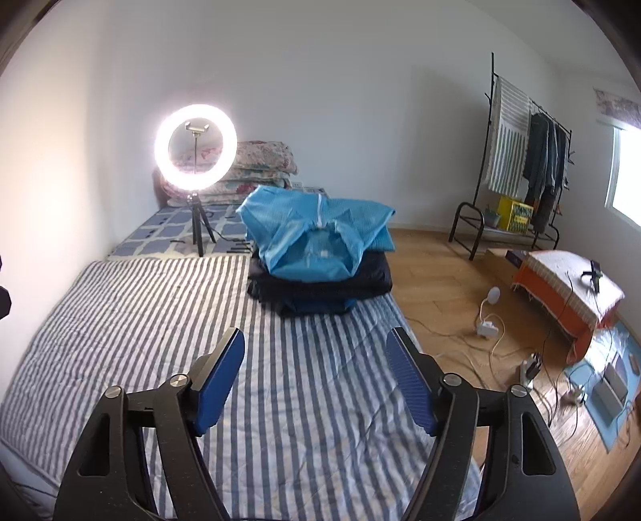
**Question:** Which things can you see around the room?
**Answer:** I can see a bed with a striped sheet, a lit ring light, folded clothes, a clothes rack, cables and a window.

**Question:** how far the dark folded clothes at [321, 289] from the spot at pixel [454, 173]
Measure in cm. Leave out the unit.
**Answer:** 187.5

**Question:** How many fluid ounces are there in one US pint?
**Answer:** One US pint is 16 US fluid ounces.

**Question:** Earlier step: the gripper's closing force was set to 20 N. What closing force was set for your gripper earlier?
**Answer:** 20 N

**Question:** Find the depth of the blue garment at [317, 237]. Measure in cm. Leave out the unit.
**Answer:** 48.0

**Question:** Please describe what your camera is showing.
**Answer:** My gripper is open over a bed with a striped sheet, where a shiny blue garment lies on a dark folded pile, with a glowing ring light behind it and a clothes rack across the room.

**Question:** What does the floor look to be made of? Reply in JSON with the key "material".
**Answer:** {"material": "wood"}

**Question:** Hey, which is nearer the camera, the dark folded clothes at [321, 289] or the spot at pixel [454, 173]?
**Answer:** dark folded clothes at [321, 289]

